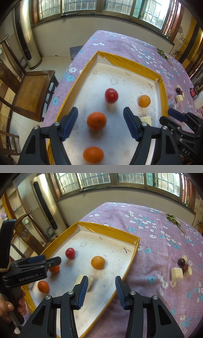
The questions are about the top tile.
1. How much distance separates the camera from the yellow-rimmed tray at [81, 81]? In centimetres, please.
Roughly 16.6 centimetres.
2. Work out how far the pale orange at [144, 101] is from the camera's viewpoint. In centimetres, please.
It's roughly 16.0 centimetres from the lens.
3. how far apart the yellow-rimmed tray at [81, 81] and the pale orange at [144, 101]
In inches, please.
The distance is about 6.0 inches.
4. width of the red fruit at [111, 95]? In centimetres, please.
2.9 centimetres wide.
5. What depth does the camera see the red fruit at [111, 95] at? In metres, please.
It's roughly 0.155 metres from the lens.
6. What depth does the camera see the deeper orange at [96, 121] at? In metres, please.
Its depth is about 0.120 metres.
